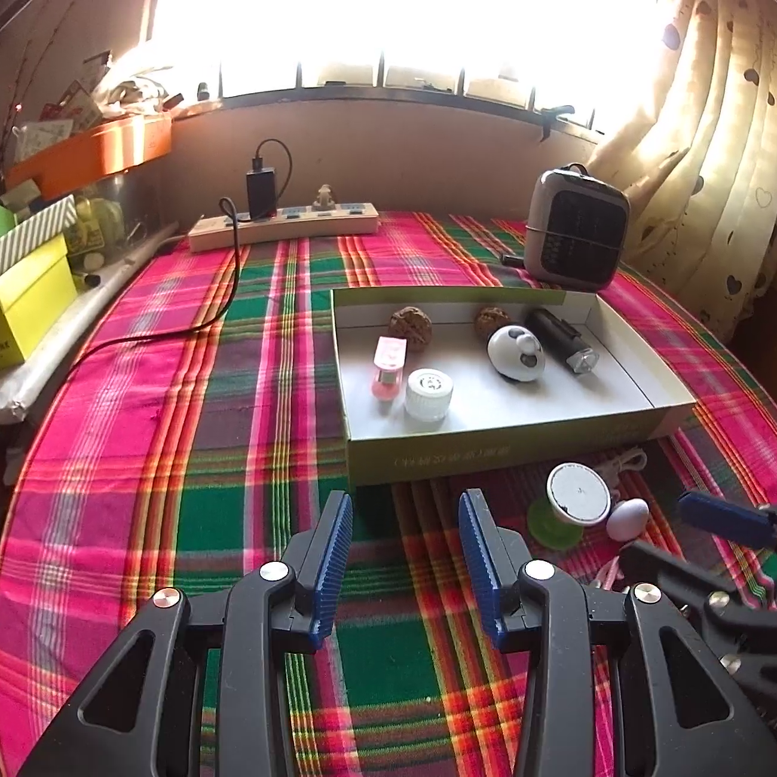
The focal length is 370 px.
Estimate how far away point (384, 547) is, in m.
0.161
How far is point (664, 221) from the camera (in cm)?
53.3
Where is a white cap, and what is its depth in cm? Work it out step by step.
Location: (428, 392)
Endpoints: (424, 421), (432, 369)
Size in the image = sqrt((432 - 424)^2 + (421 - 369)^2) = 53 px
True size: about 3.2 cm
Depth = focal length * true size / size in the image = 370 * 3.2 / 53 = 22.3 cm
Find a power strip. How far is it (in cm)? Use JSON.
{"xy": [355, 217], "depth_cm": 42.6}
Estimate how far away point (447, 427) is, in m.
0.213
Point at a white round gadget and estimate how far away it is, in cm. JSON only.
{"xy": [578, 495], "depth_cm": 15.1}
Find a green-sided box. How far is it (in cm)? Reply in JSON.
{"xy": [548, 406], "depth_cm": 23.5}
